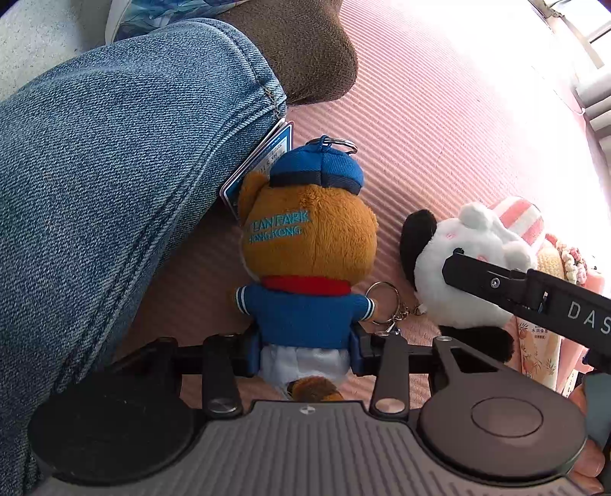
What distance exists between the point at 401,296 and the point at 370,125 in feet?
0.401

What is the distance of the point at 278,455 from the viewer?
0.044m

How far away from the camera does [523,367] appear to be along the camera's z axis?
0.196 meters

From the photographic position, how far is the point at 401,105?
195 millimetres

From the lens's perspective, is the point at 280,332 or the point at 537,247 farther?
the point at 537,247

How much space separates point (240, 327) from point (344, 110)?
15.9 centimetres

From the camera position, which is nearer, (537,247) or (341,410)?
(341,410)

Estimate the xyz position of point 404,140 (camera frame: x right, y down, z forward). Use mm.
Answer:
(72, -85, 192)

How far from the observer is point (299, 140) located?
169 millimetres

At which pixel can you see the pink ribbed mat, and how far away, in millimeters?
(438, 125), 204 millimeters

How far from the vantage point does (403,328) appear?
0.605 feet

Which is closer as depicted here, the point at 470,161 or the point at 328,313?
the point at 328,313

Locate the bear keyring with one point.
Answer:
(309, 243)

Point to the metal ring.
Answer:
(383, 304)

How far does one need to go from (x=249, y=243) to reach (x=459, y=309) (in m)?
0.129

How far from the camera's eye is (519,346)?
0.204 m

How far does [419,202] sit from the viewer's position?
193 mm

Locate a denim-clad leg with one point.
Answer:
[107, 198]

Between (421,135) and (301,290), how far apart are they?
16.4 cm

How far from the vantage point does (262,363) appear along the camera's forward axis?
11.6 cm

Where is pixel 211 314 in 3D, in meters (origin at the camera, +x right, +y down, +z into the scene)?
(-0.053, 0.033, 0.148)
